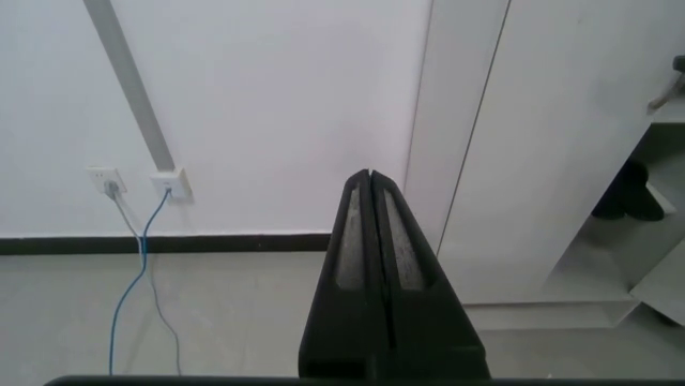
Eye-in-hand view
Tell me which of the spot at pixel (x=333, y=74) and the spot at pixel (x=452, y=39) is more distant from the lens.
spot at pixel (x=333, y=74)
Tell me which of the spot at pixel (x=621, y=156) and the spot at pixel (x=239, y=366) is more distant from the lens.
spot at pixel (x=239, y=366)
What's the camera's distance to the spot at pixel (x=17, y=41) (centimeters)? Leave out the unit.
54.9
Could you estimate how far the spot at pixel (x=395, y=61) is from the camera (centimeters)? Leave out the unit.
59.8
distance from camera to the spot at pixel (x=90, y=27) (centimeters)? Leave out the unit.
53.9
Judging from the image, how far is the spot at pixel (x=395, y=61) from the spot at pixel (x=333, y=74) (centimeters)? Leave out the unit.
10.8
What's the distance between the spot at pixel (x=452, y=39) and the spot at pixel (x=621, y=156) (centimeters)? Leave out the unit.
27.0
